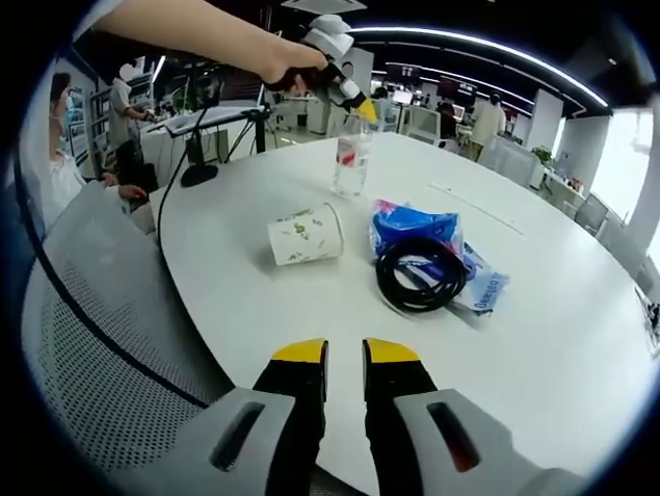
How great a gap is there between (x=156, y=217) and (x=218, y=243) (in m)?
0.197

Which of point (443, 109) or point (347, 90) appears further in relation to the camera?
point (443, 109)

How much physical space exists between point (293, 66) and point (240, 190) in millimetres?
277

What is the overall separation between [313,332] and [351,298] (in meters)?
0.060

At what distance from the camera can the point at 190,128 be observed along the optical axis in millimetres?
385

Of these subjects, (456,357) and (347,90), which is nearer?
(456,357)

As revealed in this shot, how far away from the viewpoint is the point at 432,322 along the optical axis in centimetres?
21.7

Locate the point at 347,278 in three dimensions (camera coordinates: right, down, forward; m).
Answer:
(0.021, 0.037, 0.264)

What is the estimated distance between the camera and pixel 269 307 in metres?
0.225

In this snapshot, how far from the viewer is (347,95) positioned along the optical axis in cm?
25.9

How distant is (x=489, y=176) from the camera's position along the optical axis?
2.308ft

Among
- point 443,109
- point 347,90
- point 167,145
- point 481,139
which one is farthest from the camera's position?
point 443,109

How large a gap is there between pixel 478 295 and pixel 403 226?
0.456ft

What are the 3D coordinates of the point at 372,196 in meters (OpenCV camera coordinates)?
(0.087, -0.106, 0.435)

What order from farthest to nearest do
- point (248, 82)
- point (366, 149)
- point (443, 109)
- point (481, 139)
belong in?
1. point (443, 109)
2. point (481, 139)
3. point (248, 82)
4. point (366, 149)

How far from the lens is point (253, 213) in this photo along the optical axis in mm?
358

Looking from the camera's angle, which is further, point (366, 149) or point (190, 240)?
point (366, 149)

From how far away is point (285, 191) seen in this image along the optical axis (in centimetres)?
42.2

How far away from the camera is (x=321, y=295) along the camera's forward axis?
242 millimetres

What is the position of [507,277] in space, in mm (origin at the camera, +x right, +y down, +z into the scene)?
(248, 43, 231)

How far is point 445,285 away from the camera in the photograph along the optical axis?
0.772ft

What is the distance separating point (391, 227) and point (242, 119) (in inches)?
19.05

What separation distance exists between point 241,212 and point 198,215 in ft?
0.288
